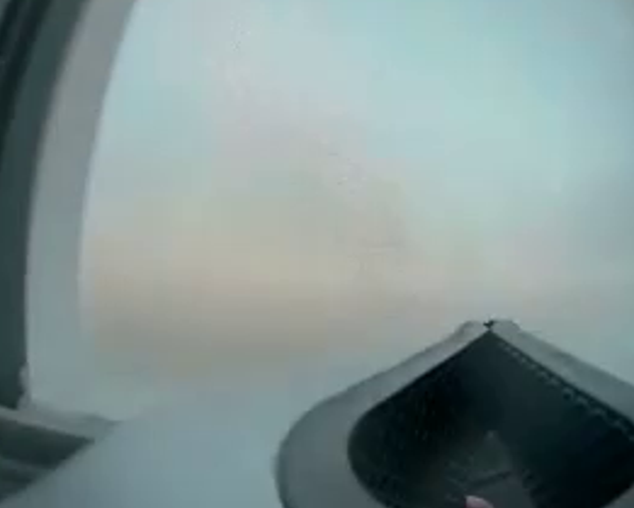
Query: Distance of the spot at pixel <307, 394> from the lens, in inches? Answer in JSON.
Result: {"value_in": 12.4}
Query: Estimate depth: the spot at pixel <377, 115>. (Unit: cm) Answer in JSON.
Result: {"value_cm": 30.9}
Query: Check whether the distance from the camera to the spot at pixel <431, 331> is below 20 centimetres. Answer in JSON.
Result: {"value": false}
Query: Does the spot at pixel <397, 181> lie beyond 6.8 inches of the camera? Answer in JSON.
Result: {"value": true}
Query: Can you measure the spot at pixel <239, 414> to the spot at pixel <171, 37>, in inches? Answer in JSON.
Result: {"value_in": 11.8}
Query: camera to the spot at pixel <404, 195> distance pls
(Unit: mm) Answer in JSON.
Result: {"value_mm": 316}
